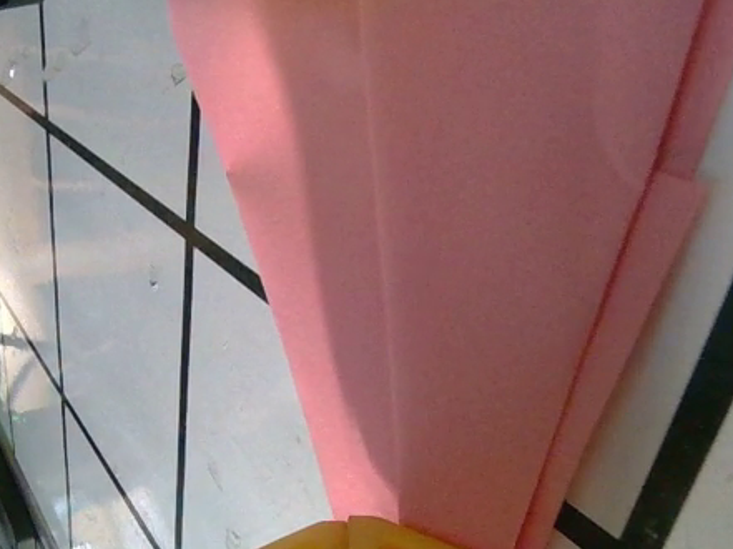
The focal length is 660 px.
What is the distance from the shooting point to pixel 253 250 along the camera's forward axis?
112 millimetres

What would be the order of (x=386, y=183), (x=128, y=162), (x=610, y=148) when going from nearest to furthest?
(x=610, y=148) < (x=386, y=183) < (x=128, y=162)

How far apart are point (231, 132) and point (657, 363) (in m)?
0.077

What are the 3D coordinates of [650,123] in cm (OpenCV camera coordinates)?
(2.5, -1.3, 5.9)

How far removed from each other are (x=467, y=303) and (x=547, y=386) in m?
0.013

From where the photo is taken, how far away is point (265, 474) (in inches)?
4.89

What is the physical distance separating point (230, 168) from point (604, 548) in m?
0.080

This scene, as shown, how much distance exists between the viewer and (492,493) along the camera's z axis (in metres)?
0.077

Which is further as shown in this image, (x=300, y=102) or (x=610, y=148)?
(x=300, y=102)

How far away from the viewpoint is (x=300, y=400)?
0.354 feet

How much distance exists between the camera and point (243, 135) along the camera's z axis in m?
0.108

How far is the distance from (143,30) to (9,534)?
320mm

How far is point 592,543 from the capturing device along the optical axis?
7.0 centimetres

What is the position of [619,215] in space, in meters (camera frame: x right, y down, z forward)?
(0.023, -0.005, 0.062)

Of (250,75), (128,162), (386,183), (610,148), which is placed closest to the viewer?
(610,148)

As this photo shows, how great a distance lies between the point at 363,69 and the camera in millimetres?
84

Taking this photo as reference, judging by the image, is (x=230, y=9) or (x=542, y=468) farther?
(x=230, y=9)

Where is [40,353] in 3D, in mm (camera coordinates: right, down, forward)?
(-132, 32, 257)

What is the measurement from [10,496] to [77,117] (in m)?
0.268

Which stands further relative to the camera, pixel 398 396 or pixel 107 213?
pixel 107 213

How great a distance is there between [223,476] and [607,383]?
0.320 ft

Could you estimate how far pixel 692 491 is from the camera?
61 millimetres

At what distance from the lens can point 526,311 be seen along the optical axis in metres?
0.071
